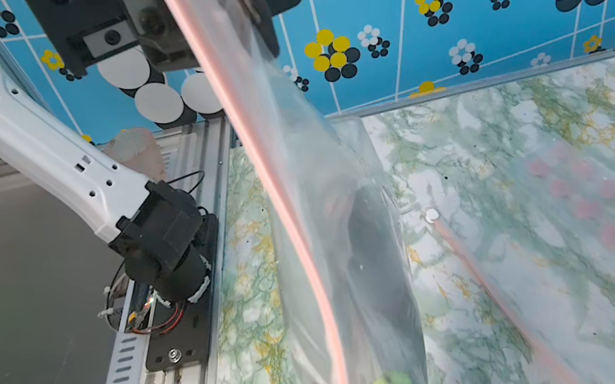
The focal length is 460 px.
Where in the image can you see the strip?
[265,178]

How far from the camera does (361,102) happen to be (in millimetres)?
796

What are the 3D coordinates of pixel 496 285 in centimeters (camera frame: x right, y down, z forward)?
(21.6, 9.7, 51.3)

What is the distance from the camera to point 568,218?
21.61 inches

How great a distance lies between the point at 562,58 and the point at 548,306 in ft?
1.564

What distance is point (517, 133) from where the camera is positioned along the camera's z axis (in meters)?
0.652

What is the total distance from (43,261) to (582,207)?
73.1cm

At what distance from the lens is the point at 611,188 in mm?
552

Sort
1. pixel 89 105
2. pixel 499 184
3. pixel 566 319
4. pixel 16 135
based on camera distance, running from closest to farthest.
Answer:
pixel 16 135 → pixel 566 319 → pixel 499 184 → pixel 89 105

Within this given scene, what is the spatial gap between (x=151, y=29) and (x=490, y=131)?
0.600 m

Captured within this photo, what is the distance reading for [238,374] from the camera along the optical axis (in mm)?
512

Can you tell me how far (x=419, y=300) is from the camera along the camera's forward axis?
52.1 cm

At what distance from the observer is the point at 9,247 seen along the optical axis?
0.712 meters

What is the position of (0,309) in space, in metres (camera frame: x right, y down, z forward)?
(-0.406, 0.143, 0.641)

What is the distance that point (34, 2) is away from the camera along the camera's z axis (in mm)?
155

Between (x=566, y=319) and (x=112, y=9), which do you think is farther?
(x=566, y=319)

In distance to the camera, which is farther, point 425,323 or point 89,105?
point 89,105

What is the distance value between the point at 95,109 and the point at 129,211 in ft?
1.272
